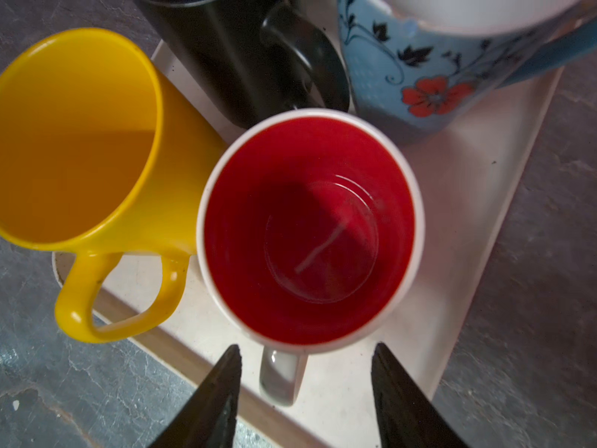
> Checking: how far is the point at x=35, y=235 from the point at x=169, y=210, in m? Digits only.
0.046
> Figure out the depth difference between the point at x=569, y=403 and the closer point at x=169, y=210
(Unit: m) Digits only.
0.038
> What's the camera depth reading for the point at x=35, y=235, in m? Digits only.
0.093
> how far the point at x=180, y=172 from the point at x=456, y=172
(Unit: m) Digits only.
0.162
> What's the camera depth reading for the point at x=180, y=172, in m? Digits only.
0.098
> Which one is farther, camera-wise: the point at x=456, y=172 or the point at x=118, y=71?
point at x=456, y=172
